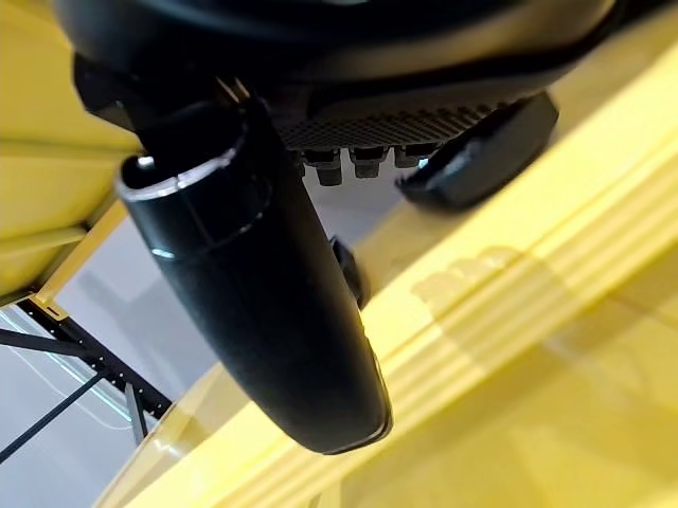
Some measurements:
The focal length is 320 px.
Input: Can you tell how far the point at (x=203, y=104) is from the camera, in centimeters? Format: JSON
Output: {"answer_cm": 5.1}
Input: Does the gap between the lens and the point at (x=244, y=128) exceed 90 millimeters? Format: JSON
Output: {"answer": false}
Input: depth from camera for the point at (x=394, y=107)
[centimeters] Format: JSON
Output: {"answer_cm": 6.1}
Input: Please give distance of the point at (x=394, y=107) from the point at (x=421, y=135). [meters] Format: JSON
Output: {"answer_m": 0.020}
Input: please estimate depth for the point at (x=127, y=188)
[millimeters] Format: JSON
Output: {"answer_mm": 56}
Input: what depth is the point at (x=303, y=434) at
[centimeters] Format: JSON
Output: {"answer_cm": 8.5}
